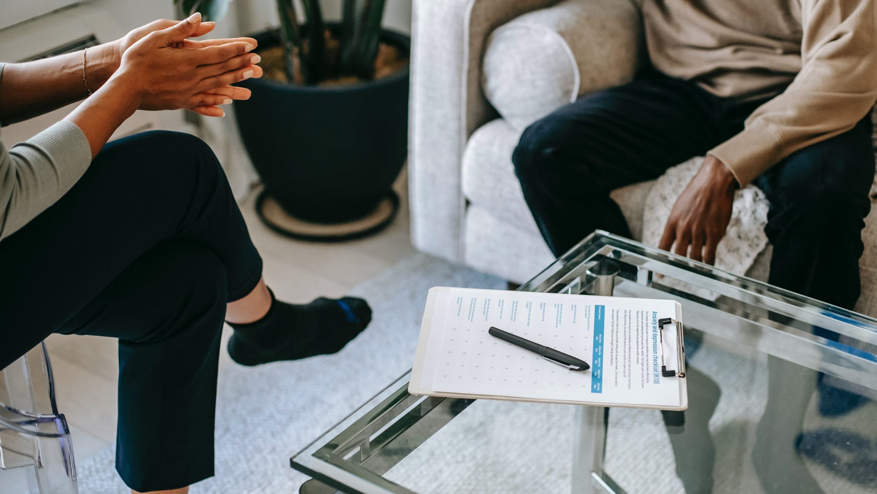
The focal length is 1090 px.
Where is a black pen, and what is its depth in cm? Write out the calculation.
Position in the image: (540, 350)
Edges: (489, 329), (589, 368)
Size in the image = sqrt((589 - 489)^2 + (368 - 329)^2) = 107 px
Real size: about 12.4 cm
Depth = focal length * real size / size in the image = 1090 * 12.4 / 107 = 126.3 cm
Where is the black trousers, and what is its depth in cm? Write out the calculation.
Position in the image: (680, 135)
Edges: (524, 135), (865, 214)
Size in the image = sqrt((865 - 524)^2 + (214 - 135)^2) = 350 px
Real size: about 56.4 cm
Depth = focal length * real size / size in the image = 1090 * 56.4 / 350 = 175.6 cm
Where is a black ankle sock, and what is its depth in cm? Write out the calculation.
Position in the image: (299, 329)
Edges: (228, 347), (371, 312)
Size in the image = sqrt((371 - 228)^2 + (347 - 312)^2) = 147 px
Real size: about 22.2 cm
Depth = focal length * real size / size in the image = 1090 * 22.2 / 147 = 164.6 cm
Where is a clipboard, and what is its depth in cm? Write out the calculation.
Position in the image: (564, 328)
Edges: (419, 341), (684, 355)
Size in the image = sqrt((684 - 419)^2 + (355 - 341)^2) = 265 px
Real size: about 31.1 cm
Depth = focal length * real size / size in the image = 1090 * 31.1 / 265 = 127.9 cm
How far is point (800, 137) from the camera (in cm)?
164.3
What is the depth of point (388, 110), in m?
2.15
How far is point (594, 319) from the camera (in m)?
1.31
